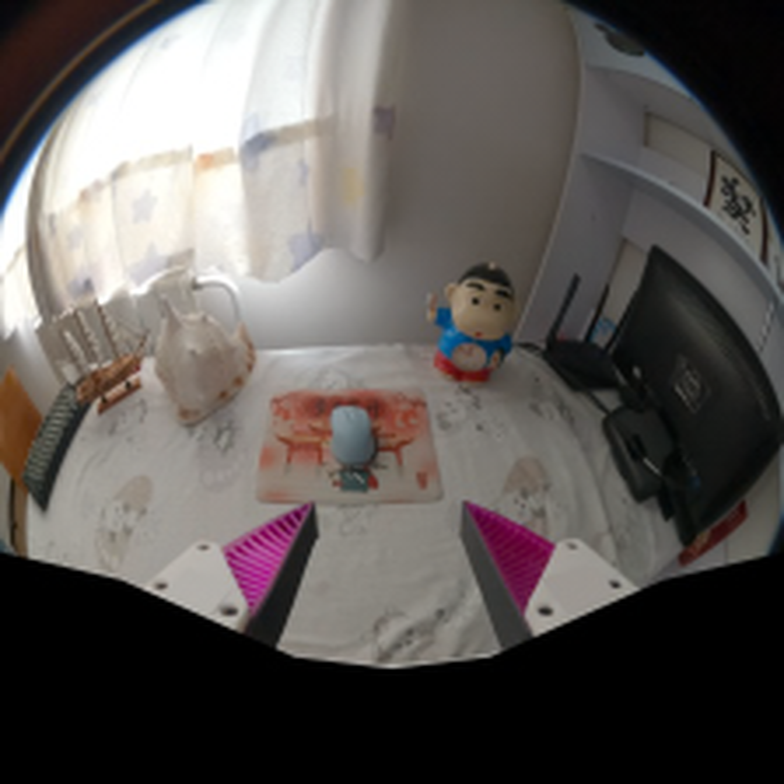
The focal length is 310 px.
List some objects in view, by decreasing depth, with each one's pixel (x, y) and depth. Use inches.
black router: [582, 362]; 24.4 in
cartoon boy figurine: [481, 309]; 17.7 in
red mouse pad: [295, 463]; 16.5 in
light blue computer mouse: [355, 442]; 16.4 in

